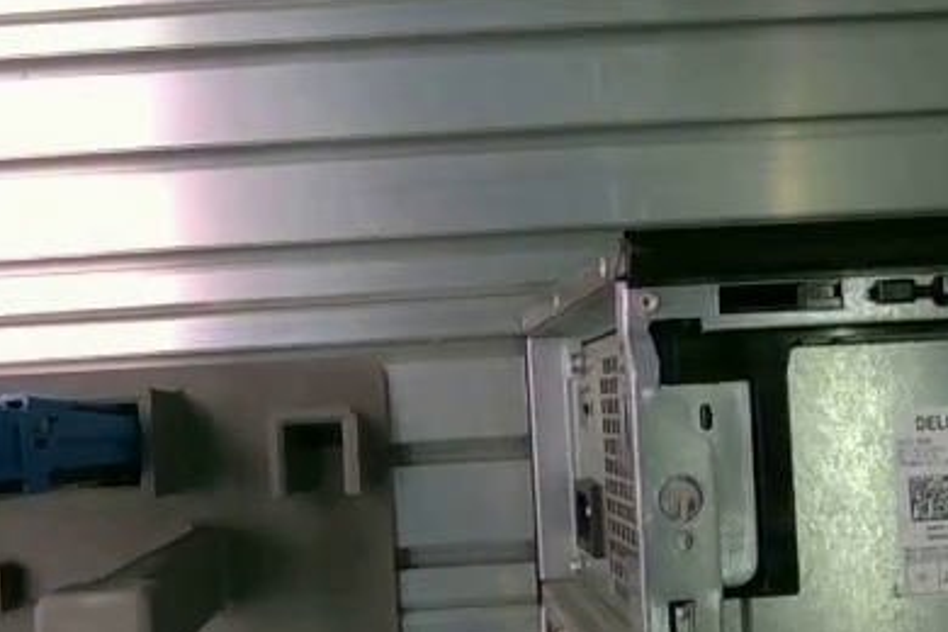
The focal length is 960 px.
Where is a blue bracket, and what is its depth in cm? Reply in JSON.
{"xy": [15, 441], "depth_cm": 22.2}
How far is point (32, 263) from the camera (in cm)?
37.2
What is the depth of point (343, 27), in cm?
37.4
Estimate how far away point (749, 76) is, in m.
0.375
